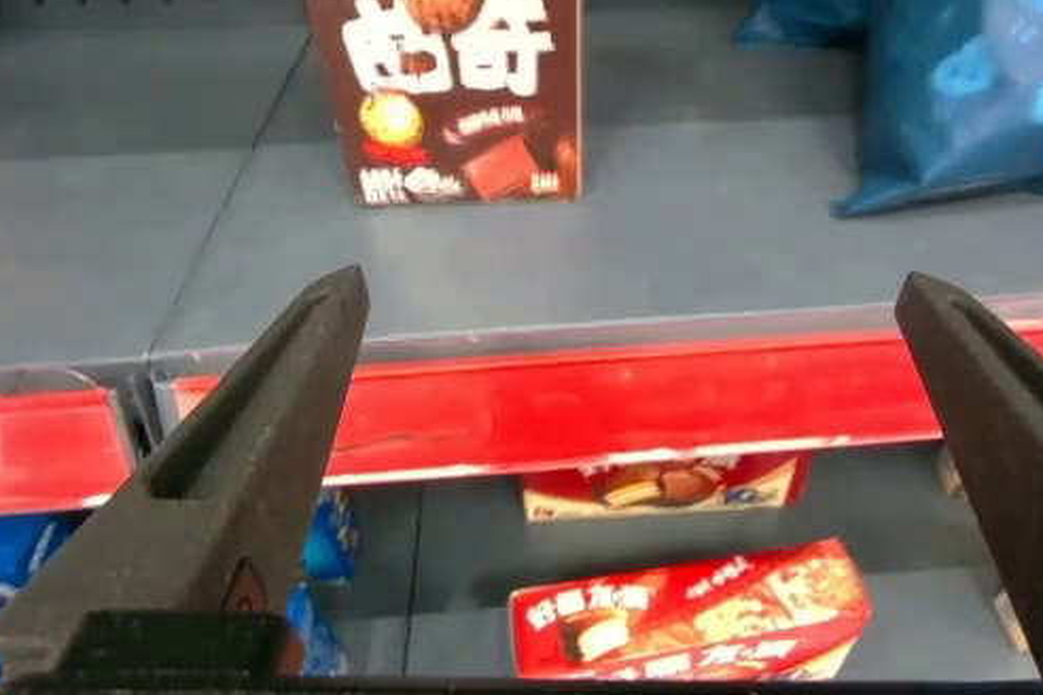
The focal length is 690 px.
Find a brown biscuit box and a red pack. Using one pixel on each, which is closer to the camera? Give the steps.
Brown biscuit box: pixel (444, 7), depth ≈ 22.5 cm
Red pack: pixel (749, 617), depth ≈ 46.7 cm
Comparison: 22.5 < 46.7
Closer to the camera: brown biscuit box
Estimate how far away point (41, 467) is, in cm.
21.7
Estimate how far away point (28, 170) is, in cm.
30.2
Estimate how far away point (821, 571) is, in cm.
48.7
